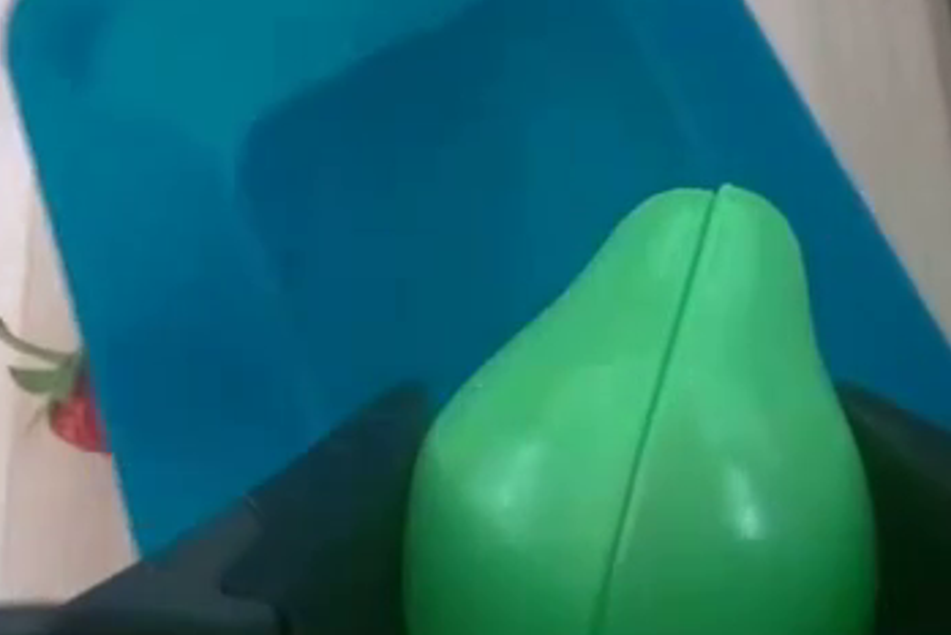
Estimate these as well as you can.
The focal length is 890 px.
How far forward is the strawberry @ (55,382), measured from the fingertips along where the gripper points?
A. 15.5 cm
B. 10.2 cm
B
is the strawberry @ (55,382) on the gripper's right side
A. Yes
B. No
B
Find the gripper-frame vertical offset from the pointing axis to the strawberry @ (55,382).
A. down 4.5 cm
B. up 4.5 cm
A
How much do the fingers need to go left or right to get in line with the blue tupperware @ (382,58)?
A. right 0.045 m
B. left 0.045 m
B
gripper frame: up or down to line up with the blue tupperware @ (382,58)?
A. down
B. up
B
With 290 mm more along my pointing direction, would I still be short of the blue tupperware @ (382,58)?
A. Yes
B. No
B
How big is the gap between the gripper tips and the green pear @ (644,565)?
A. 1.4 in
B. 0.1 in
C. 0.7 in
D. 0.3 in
A
